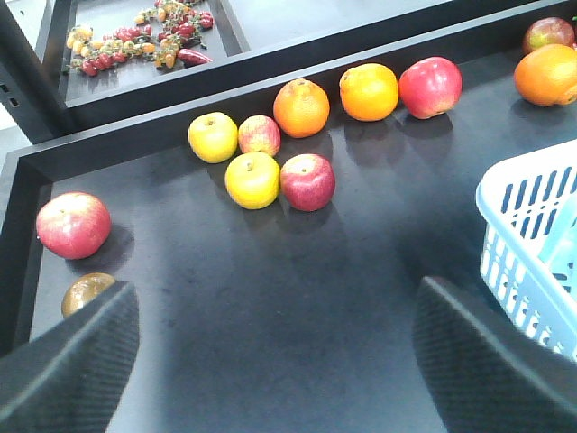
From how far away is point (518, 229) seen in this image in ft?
1.67

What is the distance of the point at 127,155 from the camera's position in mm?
784

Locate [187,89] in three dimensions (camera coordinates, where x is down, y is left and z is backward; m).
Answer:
(-0.201, 0.169, -0.840)

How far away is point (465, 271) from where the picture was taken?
1.786 ft

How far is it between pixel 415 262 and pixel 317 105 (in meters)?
0.29

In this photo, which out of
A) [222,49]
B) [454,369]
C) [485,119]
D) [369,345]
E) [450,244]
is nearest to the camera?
[454,369]

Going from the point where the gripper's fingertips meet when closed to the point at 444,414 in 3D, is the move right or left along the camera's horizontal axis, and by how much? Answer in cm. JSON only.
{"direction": "right", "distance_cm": 3.8}

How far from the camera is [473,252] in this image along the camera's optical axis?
561 millimetres

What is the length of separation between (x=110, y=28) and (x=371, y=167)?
84.4 centimetres

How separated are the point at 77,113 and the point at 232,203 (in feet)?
1.17

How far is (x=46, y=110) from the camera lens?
744 mm

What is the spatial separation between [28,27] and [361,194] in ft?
3.65

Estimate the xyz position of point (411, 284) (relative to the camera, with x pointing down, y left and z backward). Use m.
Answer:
(0.106, -0.162, -0.542)

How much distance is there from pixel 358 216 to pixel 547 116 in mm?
350

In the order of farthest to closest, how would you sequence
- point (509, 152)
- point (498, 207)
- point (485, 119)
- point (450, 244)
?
point (485, 119) → point (509, 152) → point (450, 244) → point (498, 207)

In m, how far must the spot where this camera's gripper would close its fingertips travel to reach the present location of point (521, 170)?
0.41

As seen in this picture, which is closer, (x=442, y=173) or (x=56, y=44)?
(x=442, y=173)

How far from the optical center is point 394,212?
2.040ft

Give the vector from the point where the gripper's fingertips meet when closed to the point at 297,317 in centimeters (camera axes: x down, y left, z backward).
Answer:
(11.4, -2.4, -41.4)

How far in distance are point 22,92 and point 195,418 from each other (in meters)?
0.55

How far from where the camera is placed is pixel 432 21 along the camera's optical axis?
880 millimetres

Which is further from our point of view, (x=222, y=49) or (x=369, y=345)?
(x=222, y=49)

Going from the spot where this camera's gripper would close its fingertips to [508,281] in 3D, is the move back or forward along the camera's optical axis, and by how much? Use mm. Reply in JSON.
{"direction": "forward", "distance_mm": 334}

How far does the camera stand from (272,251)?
0.61m

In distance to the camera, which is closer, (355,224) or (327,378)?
(327,378)

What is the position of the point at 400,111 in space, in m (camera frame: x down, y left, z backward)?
(-0.146, -0.210, -0.767)

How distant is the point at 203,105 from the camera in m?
0.75
